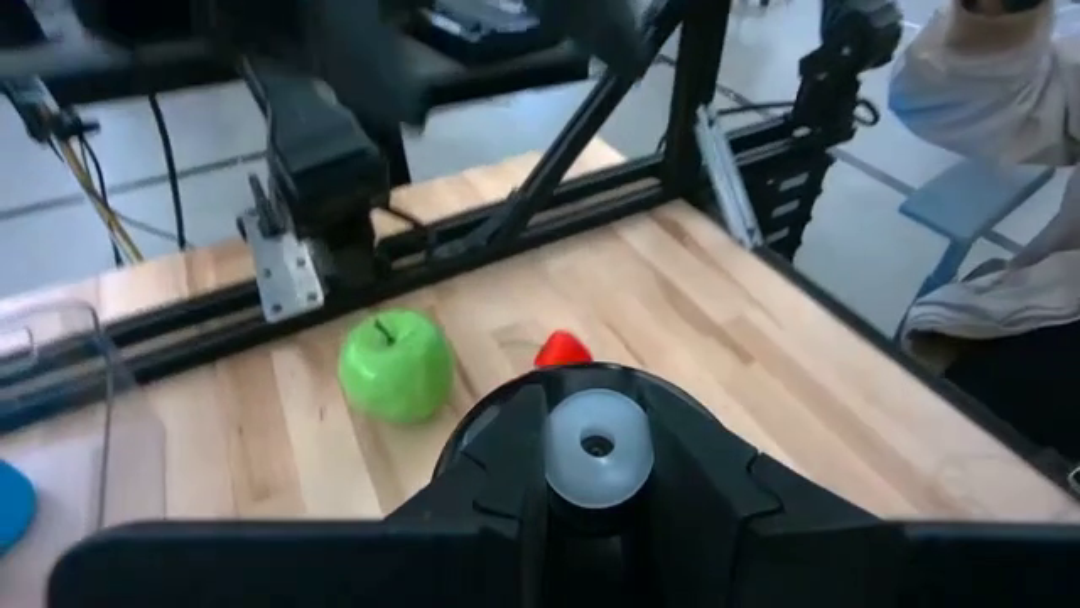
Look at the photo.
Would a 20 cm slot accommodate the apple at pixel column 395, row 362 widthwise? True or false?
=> True.
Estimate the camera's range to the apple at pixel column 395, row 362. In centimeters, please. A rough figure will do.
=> It's 37 cm away.
